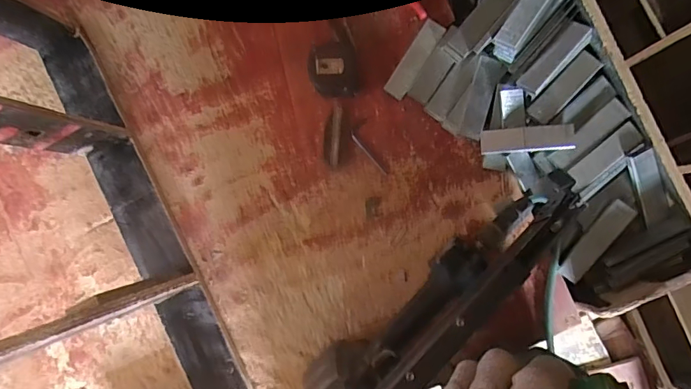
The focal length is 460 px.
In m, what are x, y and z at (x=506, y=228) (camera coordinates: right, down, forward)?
(0.185, 0.039, 0.525)

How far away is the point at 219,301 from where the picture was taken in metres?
0.603

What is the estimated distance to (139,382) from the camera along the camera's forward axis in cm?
62.3

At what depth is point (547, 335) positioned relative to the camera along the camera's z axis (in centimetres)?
55.1

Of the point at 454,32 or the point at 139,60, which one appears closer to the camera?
the point at 454,32

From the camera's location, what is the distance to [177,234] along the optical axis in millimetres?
598

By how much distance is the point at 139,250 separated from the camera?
605 millimetres

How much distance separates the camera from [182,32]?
603 mm

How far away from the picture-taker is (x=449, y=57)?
551 millimetres

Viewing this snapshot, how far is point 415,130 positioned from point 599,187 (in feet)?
0.720

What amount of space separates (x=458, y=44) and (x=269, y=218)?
1.039 feet

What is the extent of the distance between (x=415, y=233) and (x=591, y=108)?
25.1cm

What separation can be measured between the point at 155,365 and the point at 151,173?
0.848 ft

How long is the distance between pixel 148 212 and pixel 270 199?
16.1 centimetres

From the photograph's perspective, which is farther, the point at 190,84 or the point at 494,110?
the point at 190,84

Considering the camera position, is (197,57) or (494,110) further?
(197,57)

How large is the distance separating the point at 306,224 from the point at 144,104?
273 mm

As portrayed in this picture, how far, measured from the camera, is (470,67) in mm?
545

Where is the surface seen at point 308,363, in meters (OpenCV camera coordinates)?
(-0.048, 0.218, 0.593)

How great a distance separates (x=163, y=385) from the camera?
62.0 centimetres

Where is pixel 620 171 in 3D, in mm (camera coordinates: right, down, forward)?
(318, -26, 529)
